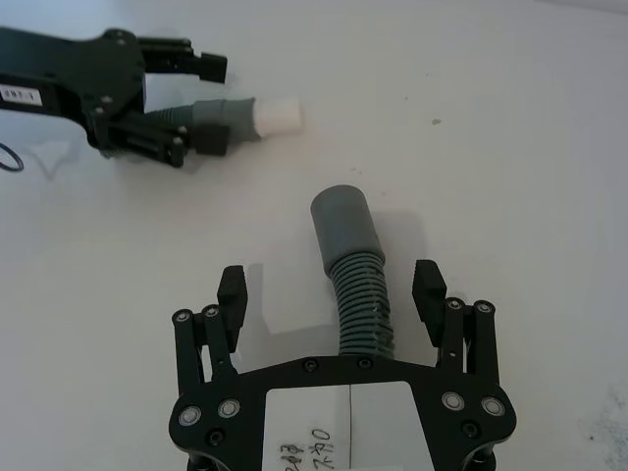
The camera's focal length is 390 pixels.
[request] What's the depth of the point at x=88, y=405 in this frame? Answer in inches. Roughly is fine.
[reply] approx. 7 inches
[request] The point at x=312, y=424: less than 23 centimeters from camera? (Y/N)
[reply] Y
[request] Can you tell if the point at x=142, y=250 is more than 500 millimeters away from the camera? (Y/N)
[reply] N
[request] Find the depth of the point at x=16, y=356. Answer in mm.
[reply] approx. 194 millimeters
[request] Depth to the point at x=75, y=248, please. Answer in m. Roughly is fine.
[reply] approx. 0.23 meters
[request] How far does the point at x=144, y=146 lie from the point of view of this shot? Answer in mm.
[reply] approx. 200 millimeters
